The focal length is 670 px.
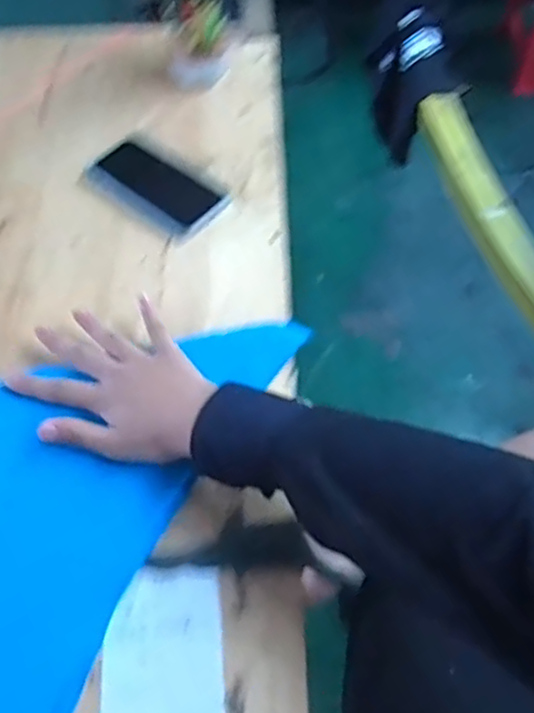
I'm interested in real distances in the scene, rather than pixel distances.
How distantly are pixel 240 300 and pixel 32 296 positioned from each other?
0.185 meters

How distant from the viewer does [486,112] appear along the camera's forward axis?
6.553 feet

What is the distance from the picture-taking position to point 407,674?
51.5 centimetres

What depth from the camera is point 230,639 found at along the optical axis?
44.4 cm

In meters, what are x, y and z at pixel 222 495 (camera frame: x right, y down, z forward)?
(-0.033, 0.102, 0.498)

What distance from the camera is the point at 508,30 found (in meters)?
2.001

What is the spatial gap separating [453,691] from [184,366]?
1.021 feet

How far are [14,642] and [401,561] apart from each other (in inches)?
10.19

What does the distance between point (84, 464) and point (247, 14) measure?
1.893ft

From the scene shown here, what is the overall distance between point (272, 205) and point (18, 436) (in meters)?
0.315

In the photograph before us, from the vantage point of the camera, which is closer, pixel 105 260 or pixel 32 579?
pixel 32 579

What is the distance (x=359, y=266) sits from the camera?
1.831m

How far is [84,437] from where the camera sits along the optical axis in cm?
49.0

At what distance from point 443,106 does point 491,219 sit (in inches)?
8.17

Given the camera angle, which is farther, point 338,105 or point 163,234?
point 338,105

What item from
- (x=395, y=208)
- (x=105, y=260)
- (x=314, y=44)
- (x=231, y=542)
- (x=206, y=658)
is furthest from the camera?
(x=314, y=44)

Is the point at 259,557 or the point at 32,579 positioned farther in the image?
the point at 259,557

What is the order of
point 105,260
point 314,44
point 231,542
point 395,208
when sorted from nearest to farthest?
1. point 231,542
2. point 105,260
3. point 395,208
4. point 314,44

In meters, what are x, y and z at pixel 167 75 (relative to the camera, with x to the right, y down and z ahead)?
(-0.115, -0.326, 0.767)

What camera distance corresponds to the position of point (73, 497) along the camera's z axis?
1.533 feet

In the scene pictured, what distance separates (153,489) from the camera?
47.8 cm

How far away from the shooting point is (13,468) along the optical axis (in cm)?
49.3

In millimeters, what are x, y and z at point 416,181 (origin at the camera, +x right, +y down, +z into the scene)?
(368, -431, 1630)
